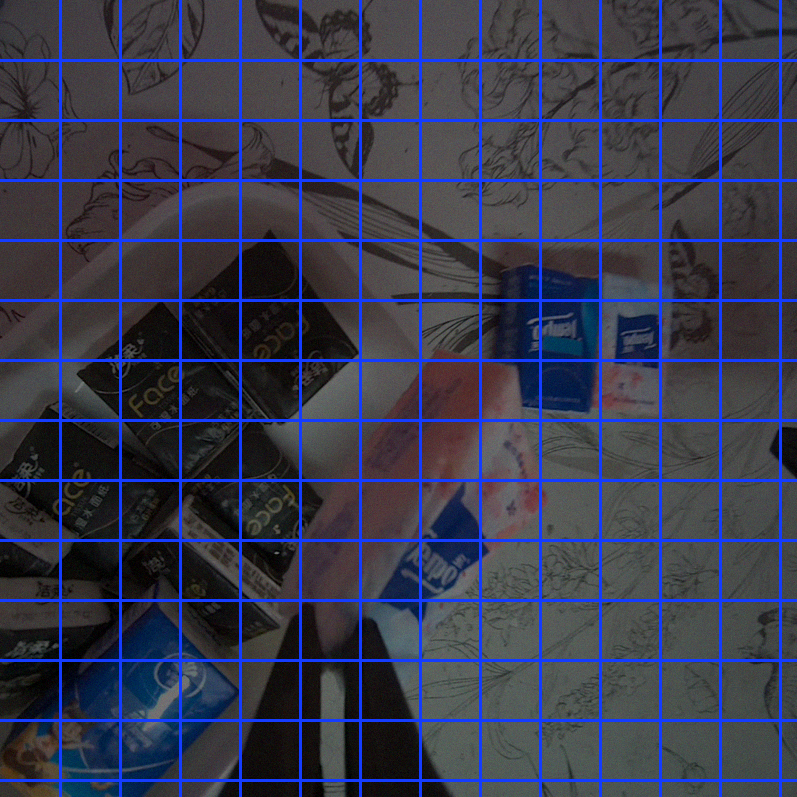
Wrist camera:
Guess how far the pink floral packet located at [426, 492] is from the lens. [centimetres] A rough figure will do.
8

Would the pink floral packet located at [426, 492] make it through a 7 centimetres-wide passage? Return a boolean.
True

